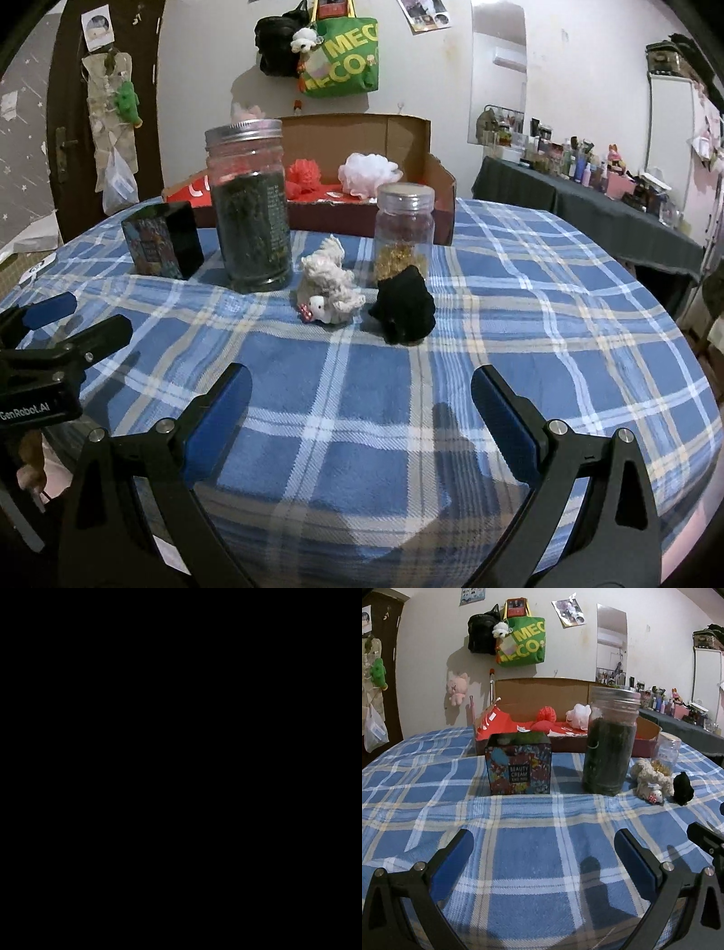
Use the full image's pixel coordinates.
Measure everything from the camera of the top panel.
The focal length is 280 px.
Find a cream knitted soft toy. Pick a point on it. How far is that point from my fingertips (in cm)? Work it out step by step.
Where the fingertips would meet: pixel (362, 365), depth ≈ 12.9 cm
Cream knitted soft toy: pixel (329, 289), depth ≈ 17.1 cm
Ahead = object depth - fingertip depth = 17.1 - 12.9 = 4.2 cm
Right of the fingertips ≈ -1.9 cm
Down from the fingertips ≈ -3.6 cm
Distance = √(ahead² + right² + down²) = √(4.2² + (-1.9)² + (-3.6)²) = 5.8 cm
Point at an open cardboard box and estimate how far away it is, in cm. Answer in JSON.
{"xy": [407, 140], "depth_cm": 45.5}
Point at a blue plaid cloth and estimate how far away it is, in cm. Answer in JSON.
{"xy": [520, 317], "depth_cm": 18.1}
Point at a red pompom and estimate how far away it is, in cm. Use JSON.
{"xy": [302, 171], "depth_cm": 42.2}
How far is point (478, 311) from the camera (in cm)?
18.5
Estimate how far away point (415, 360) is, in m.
0.156
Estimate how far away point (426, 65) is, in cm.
96.6
